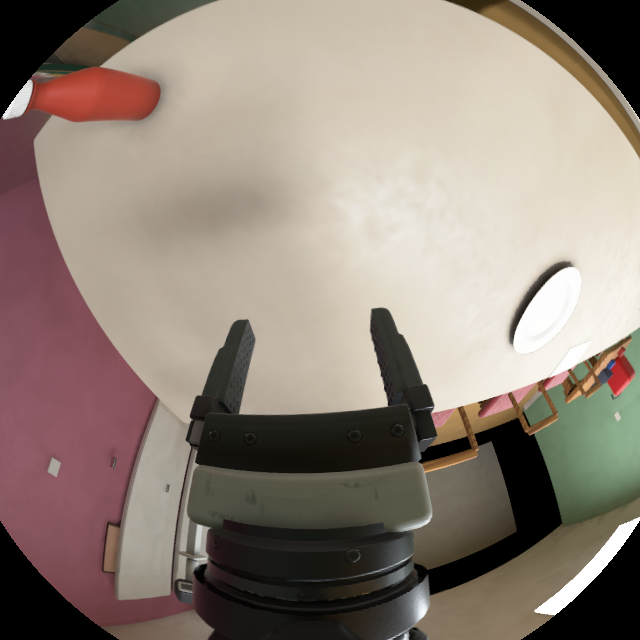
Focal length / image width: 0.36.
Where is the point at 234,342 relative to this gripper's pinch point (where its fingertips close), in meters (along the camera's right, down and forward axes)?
(-0.038, 0.009, -0.019)

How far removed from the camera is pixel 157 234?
9.09 inches

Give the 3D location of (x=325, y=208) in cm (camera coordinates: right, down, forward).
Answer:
(0.6, -12.2, 22.9)

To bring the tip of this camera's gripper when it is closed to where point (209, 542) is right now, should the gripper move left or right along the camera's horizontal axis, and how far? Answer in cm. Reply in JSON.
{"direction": "left", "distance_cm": 2.3}

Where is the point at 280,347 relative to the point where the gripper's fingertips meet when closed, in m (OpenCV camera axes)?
(-0.058, 0.042, 0.234)

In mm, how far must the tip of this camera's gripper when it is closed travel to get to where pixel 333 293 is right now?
176

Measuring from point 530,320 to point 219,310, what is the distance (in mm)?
595

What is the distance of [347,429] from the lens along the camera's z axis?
0.203 feet

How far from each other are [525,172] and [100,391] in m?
2.506

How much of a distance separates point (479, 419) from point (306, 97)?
4588 mm

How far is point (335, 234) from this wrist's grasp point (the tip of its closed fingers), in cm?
15.8

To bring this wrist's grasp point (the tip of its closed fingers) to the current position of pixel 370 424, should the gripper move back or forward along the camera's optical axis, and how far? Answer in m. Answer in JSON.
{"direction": "back", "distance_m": 0.068}

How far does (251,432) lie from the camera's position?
0.063 meters

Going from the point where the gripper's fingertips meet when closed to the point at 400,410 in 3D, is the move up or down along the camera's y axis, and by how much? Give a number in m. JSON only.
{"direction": "down", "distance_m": 0.026}

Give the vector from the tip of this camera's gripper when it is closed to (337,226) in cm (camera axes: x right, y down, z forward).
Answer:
(2.5, -10.9, 11.3)

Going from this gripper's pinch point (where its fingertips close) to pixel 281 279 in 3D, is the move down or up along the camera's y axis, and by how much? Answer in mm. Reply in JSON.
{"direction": "up", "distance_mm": 54}

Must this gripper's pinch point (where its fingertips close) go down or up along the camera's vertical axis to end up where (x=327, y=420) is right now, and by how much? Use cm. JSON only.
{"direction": "down", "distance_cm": 2.8}

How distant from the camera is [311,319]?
1.077 ft

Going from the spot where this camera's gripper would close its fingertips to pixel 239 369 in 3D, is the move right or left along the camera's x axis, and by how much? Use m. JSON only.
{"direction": "left", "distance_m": 0.034}

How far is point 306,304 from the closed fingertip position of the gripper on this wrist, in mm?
183
